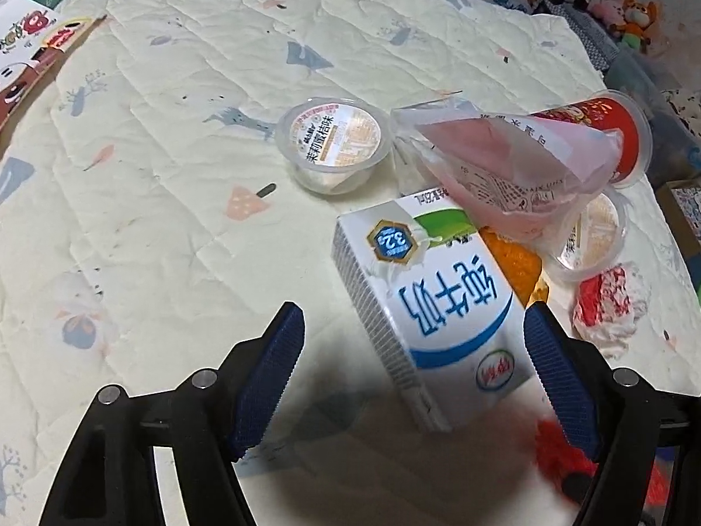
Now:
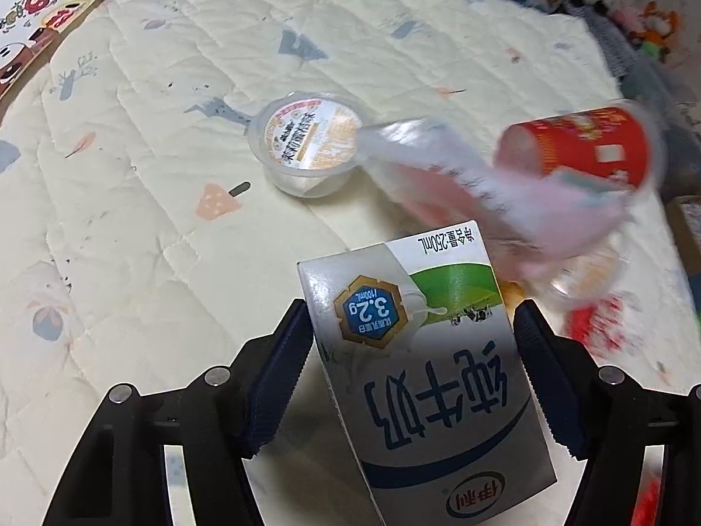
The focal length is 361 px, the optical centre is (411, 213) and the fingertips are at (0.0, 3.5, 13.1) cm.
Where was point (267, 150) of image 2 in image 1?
[294, 151]
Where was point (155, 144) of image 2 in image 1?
[176, 153]
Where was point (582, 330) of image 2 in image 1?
[592, 299]
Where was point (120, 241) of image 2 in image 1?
[152, 246]
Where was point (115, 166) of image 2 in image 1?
[138, 176]
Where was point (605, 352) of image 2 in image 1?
[614, 316]
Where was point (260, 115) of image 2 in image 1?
[284, 119]
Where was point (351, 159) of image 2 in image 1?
[373, 156]
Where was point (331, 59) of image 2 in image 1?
[336, 68]
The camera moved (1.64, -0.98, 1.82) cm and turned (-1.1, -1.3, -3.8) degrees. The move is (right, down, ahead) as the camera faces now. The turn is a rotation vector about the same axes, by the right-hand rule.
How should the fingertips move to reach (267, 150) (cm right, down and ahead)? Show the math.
Match in image 1: (294, 151)
Lens distortion: too large to triangulate
Depth by eye ≈ 18.0 cm
Right of the camera ≈ -7.7 cm
Down from the camera ≈ -3.4 cm
Offset = (right, down, depth) - fingertips = (-7.7, -3.4, 18.0) - (0.0, 3.5, 13.1) = (-7.7, -6.9, 4.9) cm
If I closed now, would that point be between the fingertips? no
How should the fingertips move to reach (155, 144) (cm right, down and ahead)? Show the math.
Match in image 1: (176, 153)
Lens distortion: too large to triangulate
Depth by eye ≈ 18.6 cm
Right of the camera ≈ -16.5 cm
Down from the camera ≈ -4.4 cm
Offset = (right, down, depth) - fingertips = (-16.5, -4.4, 18.6) - (0.0, 3.5, 13.1) = (-16.5, -7.9, 5.5) cm
If I closed now, would that point be between the fingertips? no
